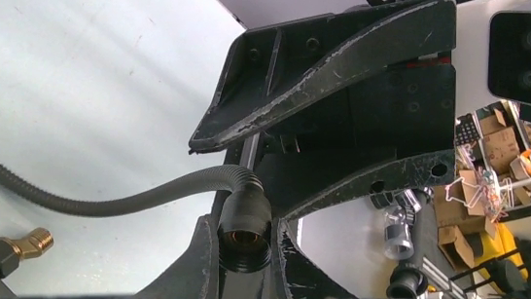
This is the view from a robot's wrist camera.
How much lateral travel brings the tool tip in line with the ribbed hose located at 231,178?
0.7cm to the left
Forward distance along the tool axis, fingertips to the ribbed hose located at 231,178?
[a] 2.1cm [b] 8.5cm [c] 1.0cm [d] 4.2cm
[a] 2.1cm
